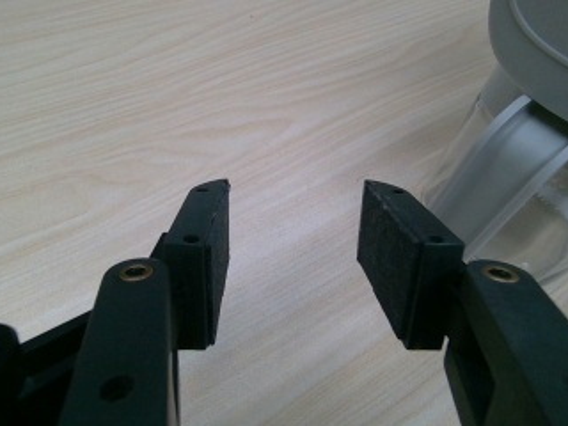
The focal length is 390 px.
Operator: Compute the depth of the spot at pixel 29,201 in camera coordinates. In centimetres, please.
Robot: 18.3
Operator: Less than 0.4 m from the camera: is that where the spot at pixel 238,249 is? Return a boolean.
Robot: true
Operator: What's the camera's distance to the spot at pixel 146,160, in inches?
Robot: 8.2
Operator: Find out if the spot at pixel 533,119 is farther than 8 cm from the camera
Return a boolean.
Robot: true
